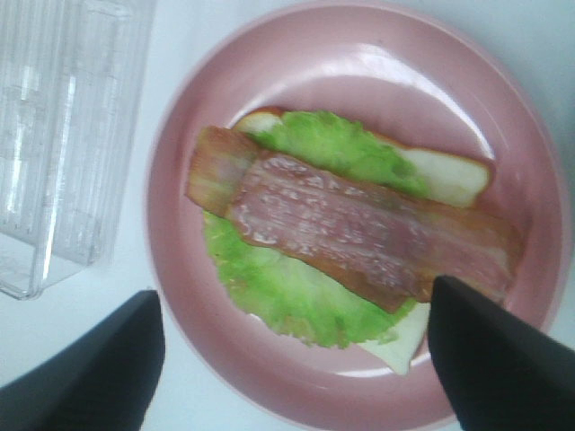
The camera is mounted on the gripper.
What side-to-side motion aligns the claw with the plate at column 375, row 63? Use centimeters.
Something like 4.8cm right.
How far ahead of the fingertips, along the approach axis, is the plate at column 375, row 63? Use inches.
The plate at column 375, row 63 is 5.3in ahead.
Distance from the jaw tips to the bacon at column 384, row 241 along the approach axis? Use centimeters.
The bacon at column 384, row 241: 8.0cm.
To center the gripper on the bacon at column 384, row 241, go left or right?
Right, as far as I can tell.
